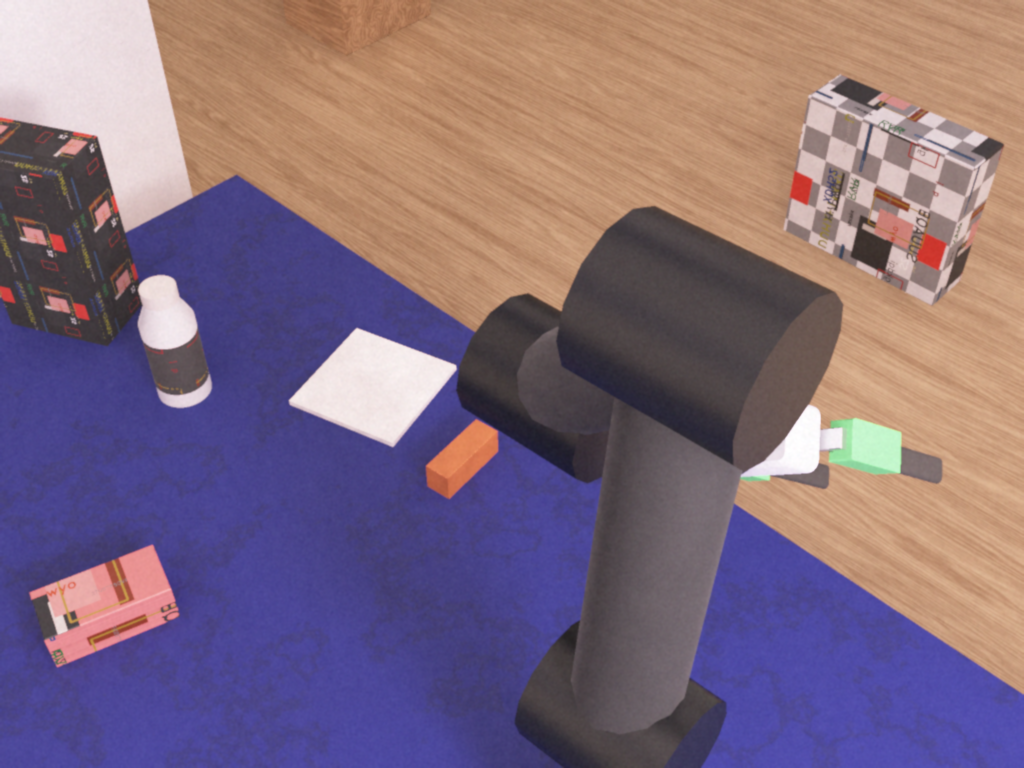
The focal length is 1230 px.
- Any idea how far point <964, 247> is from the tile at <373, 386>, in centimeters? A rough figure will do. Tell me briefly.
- approx 149 cm
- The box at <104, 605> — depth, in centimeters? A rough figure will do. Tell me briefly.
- Somewhere near 88 cm.
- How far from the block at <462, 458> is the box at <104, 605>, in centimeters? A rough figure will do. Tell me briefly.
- About 29 cm.
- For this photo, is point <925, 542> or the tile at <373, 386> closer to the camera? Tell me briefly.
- Closer: the tile at <373, 386>
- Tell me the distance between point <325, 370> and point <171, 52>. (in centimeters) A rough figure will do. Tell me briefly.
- Around 208 cm, point to point.
